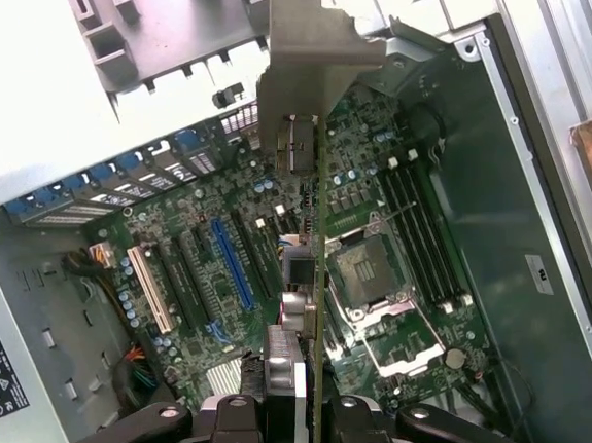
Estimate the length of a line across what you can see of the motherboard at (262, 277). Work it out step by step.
True size ≈ 31.8 cm
Opposite edges: (128, 323), (441, 217)
Apparent size = sqrt((441 - 128)^2 + (323 - 217)^2) = 330 px
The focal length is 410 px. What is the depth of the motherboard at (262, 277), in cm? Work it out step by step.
Distance from the camera = focal length * true size / apparent size = 410 * 31.8 / 330 = 39.5 cm
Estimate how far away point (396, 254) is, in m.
0.392
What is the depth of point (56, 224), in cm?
33.2
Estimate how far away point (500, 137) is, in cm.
25.3
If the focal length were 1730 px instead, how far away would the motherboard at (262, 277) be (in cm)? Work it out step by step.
Distance from the camera = focal length * true size / apparent size = 1730 * 31.8 / 330 = 166.7 cm
